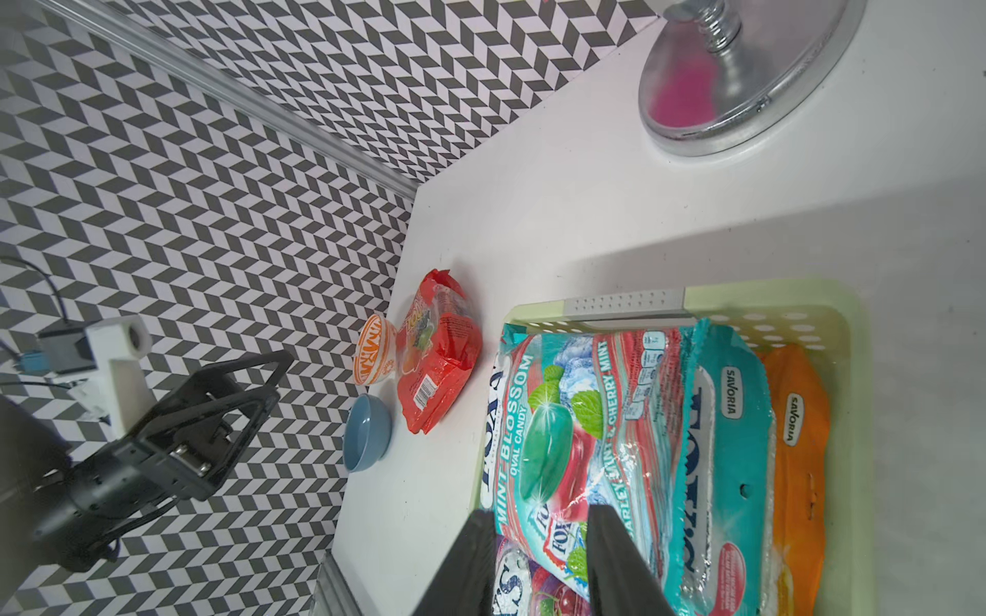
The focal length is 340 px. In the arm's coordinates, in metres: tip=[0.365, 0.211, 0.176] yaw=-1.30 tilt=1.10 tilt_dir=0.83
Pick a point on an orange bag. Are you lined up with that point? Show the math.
Orange bag: at (799, 399)
Where the gripper would land if it went straight down: (728, 496)
Error right in the image ~ 0.051 m
Error up in the image ~ 0.042 m
Image right, in the arm's axes = (cos(yaw), sin(yaw)) = (cos(-1.30), sin(-1.30)) = (0.267, -0.964)
Image up, in the arm's axes = (-sin(yaw), cos(yaw)) = (0.964, 0.267)
Move = error right * image right + error up * image up = 0.051 * (0.267, -0.964) + 0.042 * (0.964, 0.267) = (0.054, -0.038) m
Target = tip + move = (0.365, 0.211) + (0.054, -0.038) = (0.419, 0.173) m
Length of the move = sqrt(0.054**2 + (-0.038)**2) = 0.066 m
Lined up (within 0.02 m)? 0.066 >= 0.02, so no
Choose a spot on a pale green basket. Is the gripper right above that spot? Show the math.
Pale green basket: at (809, 313)
Where the gripper would land if it went straight down: (728, 496)
Error right in the image ~ 0.065 m
Error up in the image ~ 0.068 m
Image right, in the arm's axes = (cos(yaw), sin(yaw)) = (cos(-1.30), sin(-1.30)) = (0.267, -0.964)
Image up, in the arm's axes = (-sin(yaw), cos(yaw)) = (0.964, 0.267)
Move = error right * image right + error up * image up = 0.065 * (0.267, -0.964) + 0.068 * (0.964, 0.267) = (0.083, -0.045) m
Target = tip + move = (0.365, 0.211) + (0.083, -0.045) = (0.448, 0.166) m
Length of the move = sqrt(0.083**2 + (-0.045)**2) = 0.094 m
Lined up (within 0.02 m)? 0.094 >= 0.02, so no
